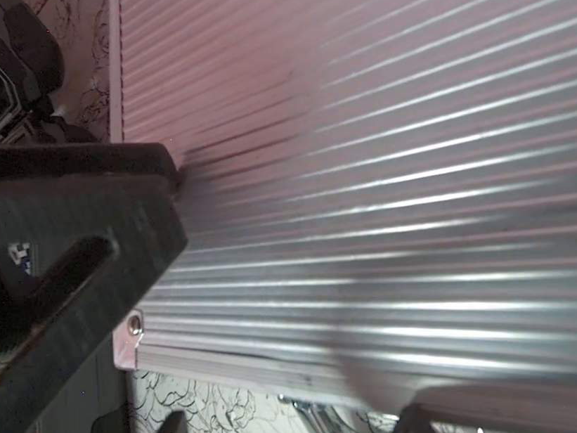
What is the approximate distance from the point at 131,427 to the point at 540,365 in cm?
26.7

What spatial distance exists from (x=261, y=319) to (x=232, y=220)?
0.090ft

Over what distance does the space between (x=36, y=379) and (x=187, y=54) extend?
0.101 m

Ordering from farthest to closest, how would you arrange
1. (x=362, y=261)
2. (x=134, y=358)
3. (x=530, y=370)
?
1. (x=134, y=358)
2. (x=362, y=261)
3. (x=530, y=370)

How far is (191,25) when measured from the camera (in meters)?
0.153

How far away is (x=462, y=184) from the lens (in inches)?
3.72

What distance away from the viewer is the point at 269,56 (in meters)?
0.130

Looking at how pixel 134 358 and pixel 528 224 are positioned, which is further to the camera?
pixel 134 358

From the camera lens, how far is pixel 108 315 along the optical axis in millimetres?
97

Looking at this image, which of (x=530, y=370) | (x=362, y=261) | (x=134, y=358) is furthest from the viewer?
(x=134, y=358)

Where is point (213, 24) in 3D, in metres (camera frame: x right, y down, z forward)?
(-0.024, -0.057, 0.146)

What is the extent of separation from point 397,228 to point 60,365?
7.2 centimetres

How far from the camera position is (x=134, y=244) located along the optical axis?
0.319ft

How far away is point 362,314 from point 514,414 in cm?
3.4

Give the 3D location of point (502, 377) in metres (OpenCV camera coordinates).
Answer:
(0.039, 0.027, 0.088)

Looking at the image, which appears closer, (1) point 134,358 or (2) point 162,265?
(2) point 162,265

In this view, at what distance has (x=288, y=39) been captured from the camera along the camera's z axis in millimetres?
125

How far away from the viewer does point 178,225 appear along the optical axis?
0.102 metres

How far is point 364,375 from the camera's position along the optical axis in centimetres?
10.7

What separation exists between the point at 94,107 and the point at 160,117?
20.1 cm

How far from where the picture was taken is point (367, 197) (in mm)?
109

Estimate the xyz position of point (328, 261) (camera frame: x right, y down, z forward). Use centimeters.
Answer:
(1.0, 1.0, 11.5)
